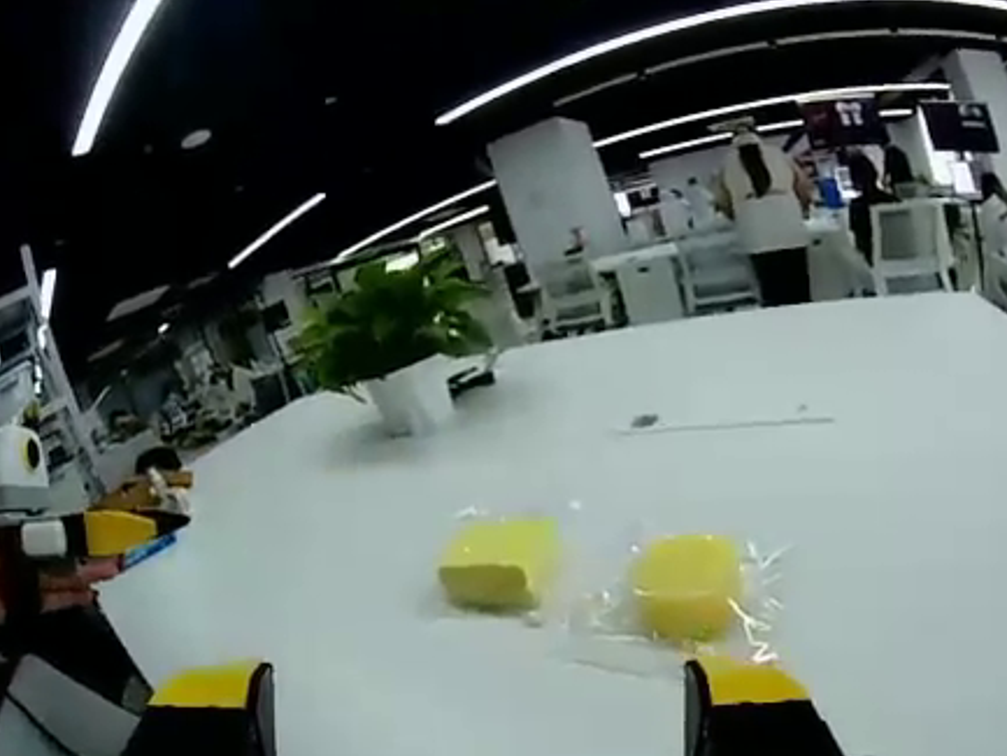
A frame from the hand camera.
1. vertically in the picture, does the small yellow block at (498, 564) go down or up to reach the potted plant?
Up.
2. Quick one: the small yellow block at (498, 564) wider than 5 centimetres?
Yes.
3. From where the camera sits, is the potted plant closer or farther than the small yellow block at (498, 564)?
Farther.
